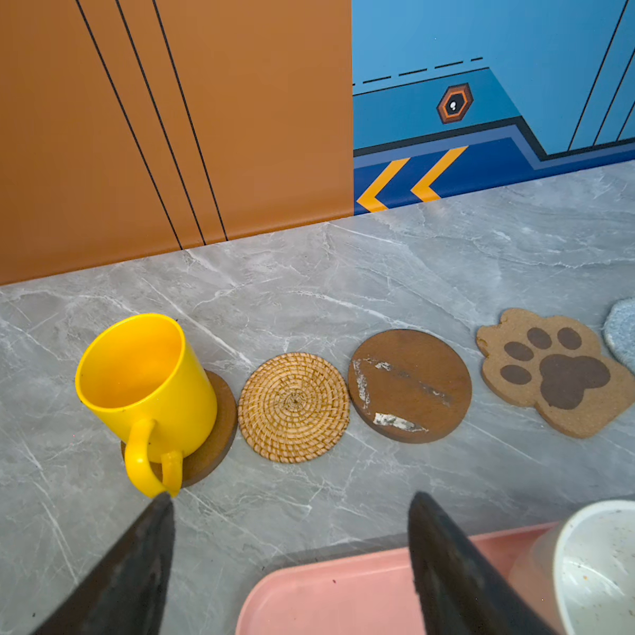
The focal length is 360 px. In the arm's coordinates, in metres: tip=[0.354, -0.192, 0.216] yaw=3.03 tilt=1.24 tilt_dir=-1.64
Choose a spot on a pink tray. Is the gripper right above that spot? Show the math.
Pink tray: at (355, 593)
Going straight down, the gripper lands at: (319, 618)
Offset right in the picture ≈ 0.026 m
Offset up in the picture ≈ 0.012 m
Picture right, in the arm's axes = (cos(yaw), sin(yaw)) = (cos(3.03), sin(3.03)) = (-0.994, 0.111)
Picture up, in the arm's axes = (-sin(yaw), cos(yaw)) = (-0.111, -0.994)
Move = offset right × picture right + offset up × picture up = 0.026 × (-0.994, 0.111) + 0.012 × (-0.111, -0.994) = (-0.027, -0.009) m
Target = tip + move = (0.354, -0.192) + (-0.027, -0.009) = (0.327, -0.201) m
Length of the move = √((-0.027)² + (-0.009)²) = 0.028 m
Lined up (within 0.02 m)? 0.028 ≥ 0.02, so no
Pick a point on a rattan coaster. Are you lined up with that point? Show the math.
Rattan coaster: at (292, 406)
Going straight down, the gripper lands at: (319, 618)
Offset right in the picture ≈ -0.016 m
Offset up in the picture ≈ 0.146 m
Picture right, in the arm's axes = (cos(yaw), sin(yaw)) = (cos(3.03), sin(3.03)) = (-0.994, 0.111)
Picture up, in the arm's axes = (-sin(yaw), cos(yaw)) = (-0.111, -0.994)
Move = offset right × picture right + offset up × picture up = -0.016 × (-0.994, 0.111) + 0.146 × (-0.111, -0.994) = (0.000, -0.147) m
Target = tip + move = (0.354, -0.192) + (0.000, -0.147) = (0.354, -0.339) m
Length of the move = √(0.000² + (-0.147)²) = 0.147 m
Lined up (within 0.02 m)? 0.147 ≥ 0.02, so no
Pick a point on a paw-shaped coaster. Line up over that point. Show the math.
Paw-shaped coaster: at (546, 369)
Going straight down, the gripper lands at: (319, 618)
Offset right in the picture ≈ 0.216 m
Offset up in the picture ≈ 0.160 m
Picture right, in the arm's axes = (cos(yaw), sin(yaw)) = (cos(3.03), sin(3.03)) = (-0.994, 0.111)
Picture up, in the arm's axes = (-sin(yaw), cos(yaw)) = (-0.111, -0.994)
Move = offset right × picture right + offset up × picture up = 0.216 × (-0.994, 0.111) + 0.160 × (-0.111, -0.994) = (-0.232, -0.135) m
Target = tip + move = (0.354, -0.192) + (-0.232, -0.135) = (0.122, -0.327) m
Length of the move = √((-0.232)² + (-0.135)²) = 0.268 m
Already lined up (within 0.02 m)? 0.268 ≥ 0.02, so no
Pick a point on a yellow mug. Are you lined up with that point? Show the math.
Yellow mug: at (151, 413)
Going straight down, the gripper lands at: (319, 618)
Offset right in the picture ≈ -0.105 m
Offset up in the picture ≈ 0.096 m
Picture right, in the arm's axes = (cos(yaw), sin(yaw)) = (cos(3.03), sin(3.03)) = (-0.994, 0.111)
Picture up, in the arm's axes = (-sin(yaw), cos(yaw)) = (-0.111, -0.994)
Move = offset right × picture right + offset up × picture up = -0.105 × (-0.994, 0.111) + 0.096 × (-0.111, -0.994) = (0.094, -0.107) m
Target = tip + move = (0.354, -0.192) + (0.094, -0.107) = (0.448, -0.299) m
Length of the move = √(0.094² + (-0.107)²) = 0.142 m
Lined up (within 0.02 m)? 0.142 ≥ 0.02, so no
